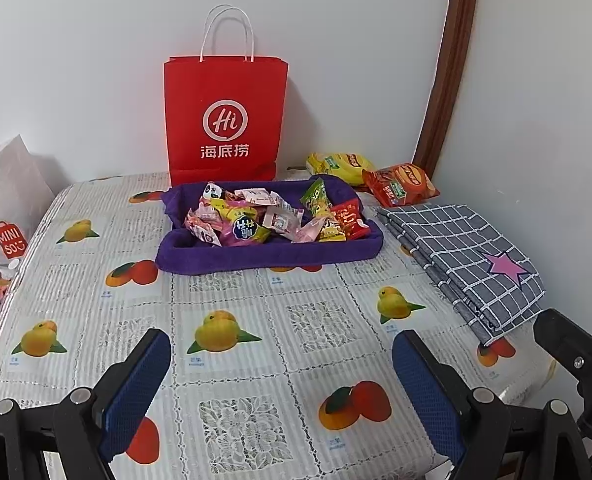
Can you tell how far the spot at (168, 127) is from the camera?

50.4cm

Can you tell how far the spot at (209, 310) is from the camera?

36.5cm

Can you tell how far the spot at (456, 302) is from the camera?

41.5cm

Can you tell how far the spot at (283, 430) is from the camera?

25.3cm

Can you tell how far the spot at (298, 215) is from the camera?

51.8cm

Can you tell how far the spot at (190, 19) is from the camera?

46.9cm

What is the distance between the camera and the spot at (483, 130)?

64.1cm

